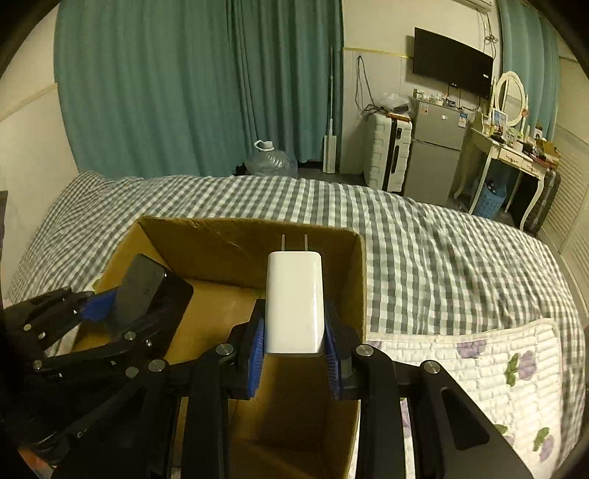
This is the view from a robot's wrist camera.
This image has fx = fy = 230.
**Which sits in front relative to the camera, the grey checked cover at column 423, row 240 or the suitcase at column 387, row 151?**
The grey checked cover

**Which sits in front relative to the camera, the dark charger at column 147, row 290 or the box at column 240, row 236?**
The dark charger

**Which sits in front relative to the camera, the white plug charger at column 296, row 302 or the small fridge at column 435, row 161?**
The white plug charger

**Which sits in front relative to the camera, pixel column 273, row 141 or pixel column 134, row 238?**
Pixel column 134, row 238

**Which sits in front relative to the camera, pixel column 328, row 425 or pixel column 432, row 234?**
Pixel column 328, row 425

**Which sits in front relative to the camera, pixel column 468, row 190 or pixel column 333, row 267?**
Pixel column 333, row 267

